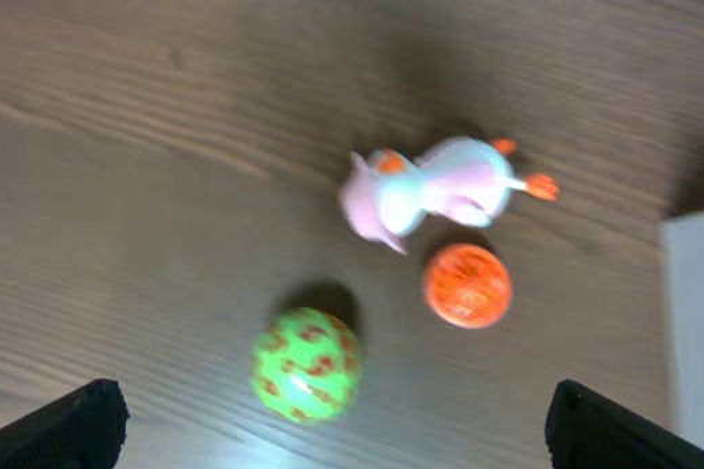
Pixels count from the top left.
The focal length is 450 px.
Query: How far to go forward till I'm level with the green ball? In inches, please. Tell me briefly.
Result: 4.8 inches in the pointing direction.
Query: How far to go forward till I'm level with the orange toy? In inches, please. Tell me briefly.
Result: 6.7 inches in the pointing direction.
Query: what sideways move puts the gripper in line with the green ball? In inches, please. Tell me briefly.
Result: It's 0.4 inches left.
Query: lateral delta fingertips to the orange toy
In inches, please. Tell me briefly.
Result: My estimate is 3.5 inches right.
